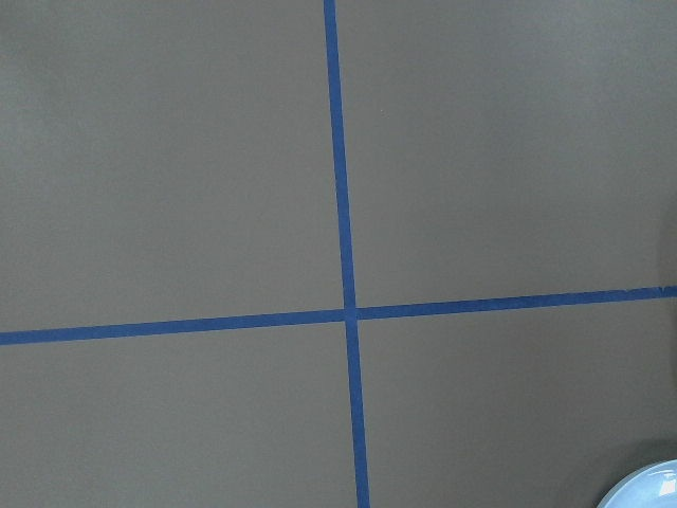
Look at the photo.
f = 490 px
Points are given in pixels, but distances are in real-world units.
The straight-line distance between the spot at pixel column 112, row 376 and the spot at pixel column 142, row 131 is 20 cm.
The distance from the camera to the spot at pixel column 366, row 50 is 42 cm.
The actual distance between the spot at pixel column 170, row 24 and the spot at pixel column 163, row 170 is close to 12 cm.
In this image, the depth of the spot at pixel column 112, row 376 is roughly 39 cm.
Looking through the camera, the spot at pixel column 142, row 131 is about 41 cm away.
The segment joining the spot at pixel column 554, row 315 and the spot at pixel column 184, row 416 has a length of 31 cm.
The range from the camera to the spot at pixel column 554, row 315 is 41 cm.
